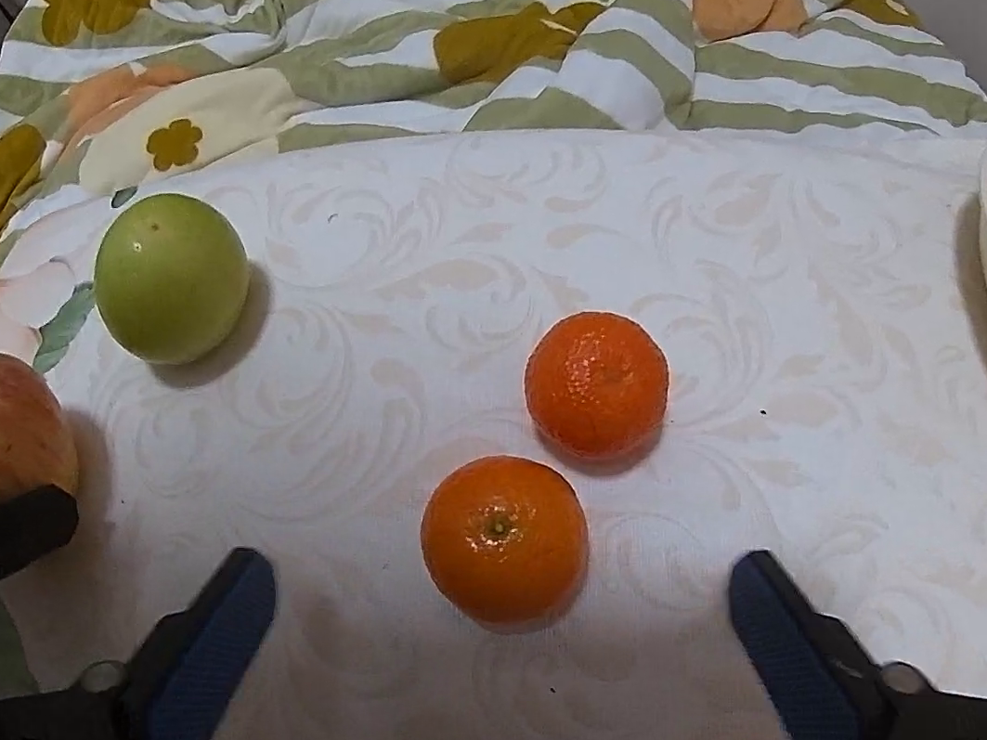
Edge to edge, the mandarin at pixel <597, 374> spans 34 mm.
